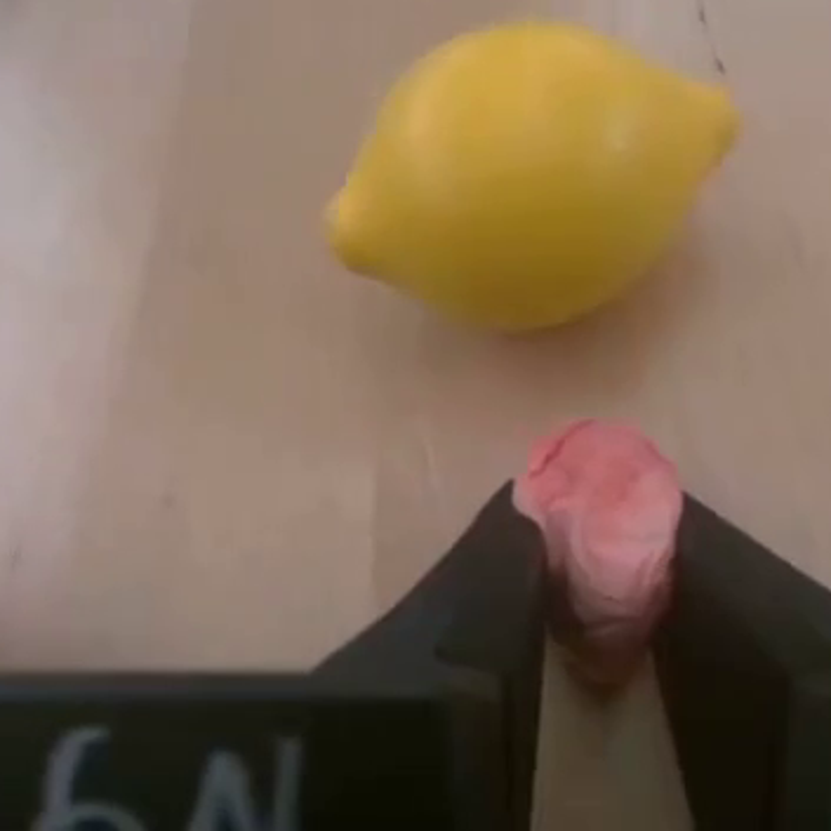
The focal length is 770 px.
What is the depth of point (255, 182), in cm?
15.2
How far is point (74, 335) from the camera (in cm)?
13.9
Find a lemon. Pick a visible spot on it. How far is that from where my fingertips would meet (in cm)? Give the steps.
Where the fingertips would meet: at (599, 531), depth ≈ 10.9 cm
Lemon: at (533, 165), depth ≈ 10.0 cm
Ahead = object depth - fingertip depth = 10.0 - 10.9 = -0.9 cm
Right of the fingertips ≈ -1.0 cm
Down from the fingertips ≈ -4.9 cm
Total distance = √(ahead² + right² + down²) = √((-0.9)² + (-1.0)² + (-4.9)²) = 5.1 cm
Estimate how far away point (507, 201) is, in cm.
10.1
